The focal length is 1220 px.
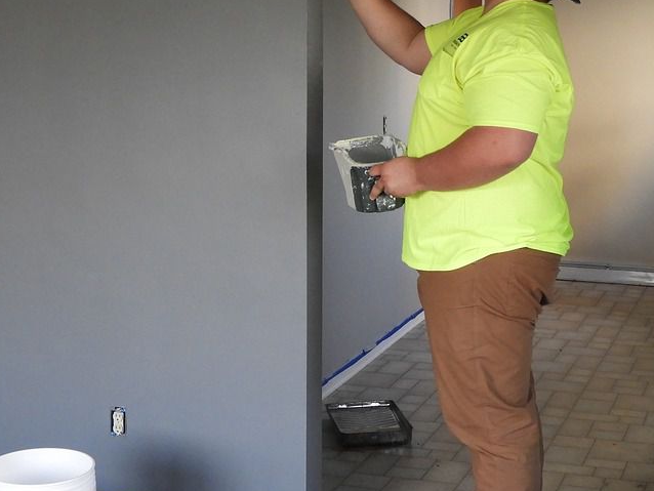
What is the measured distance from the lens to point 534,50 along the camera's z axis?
300 cm

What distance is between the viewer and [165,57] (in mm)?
3622

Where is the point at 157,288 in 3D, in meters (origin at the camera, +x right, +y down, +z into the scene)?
(-0.52, 0.13, 3.74)

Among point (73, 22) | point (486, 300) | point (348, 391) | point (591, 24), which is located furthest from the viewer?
point (591, 24)

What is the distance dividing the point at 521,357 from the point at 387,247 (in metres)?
2.85

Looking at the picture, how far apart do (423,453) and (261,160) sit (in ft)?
4.93

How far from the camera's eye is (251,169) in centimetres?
359

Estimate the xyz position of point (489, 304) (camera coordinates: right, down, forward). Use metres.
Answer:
(0.42, 0.15, 3.14)

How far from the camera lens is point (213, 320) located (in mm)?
3693

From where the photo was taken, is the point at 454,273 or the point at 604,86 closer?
the point at 454,273

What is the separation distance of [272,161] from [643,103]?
15.0 feet

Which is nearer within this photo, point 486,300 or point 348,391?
point 486,300

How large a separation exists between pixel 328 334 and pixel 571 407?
1060 millimetres

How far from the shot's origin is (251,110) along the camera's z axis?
3557 millimetres

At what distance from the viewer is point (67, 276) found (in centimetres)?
384

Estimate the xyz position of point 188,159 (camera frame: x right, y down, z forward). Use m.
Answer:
(-0.42, -0.26, 3.65)

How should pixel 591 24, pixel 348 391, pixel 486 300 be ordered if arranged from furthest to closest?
pixel 591 24
pixel 348 391
pixel 486 300

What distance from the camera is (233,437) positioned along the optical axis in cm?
373

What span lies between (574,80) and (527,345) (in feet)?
16.6

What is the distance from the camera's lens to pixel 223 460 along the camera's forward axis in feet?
12.3

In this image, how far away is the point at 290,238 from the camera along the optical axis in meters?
3.57

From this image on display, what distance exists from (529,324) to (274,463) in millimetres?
958
